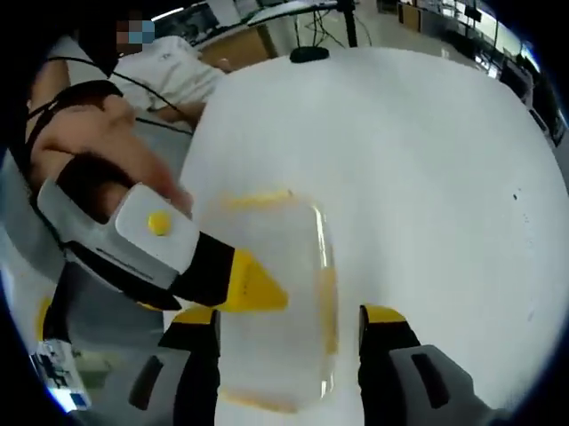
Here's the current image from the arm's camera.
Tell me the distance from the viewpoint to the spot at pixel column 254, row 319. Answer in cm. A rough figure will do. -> Estimated at 19 centimeters.
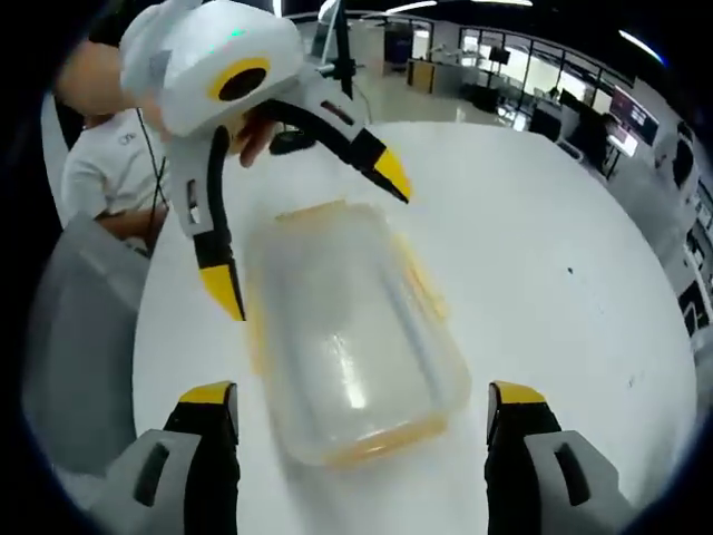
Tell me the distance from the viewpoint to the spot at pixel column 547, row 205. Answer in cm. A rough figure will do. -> Estimated at 33 centimeters.
